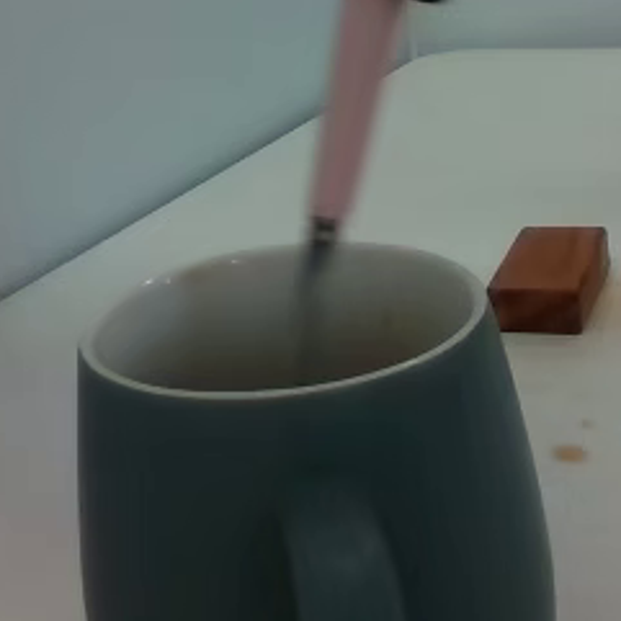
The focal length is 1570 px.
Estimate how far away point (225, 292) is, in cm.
33.1
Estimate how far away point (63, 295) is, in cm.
58.7
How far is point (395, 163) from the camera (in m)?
0.694
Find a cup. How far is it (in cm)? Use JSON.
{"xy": [318, 547], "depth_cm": 24.6}
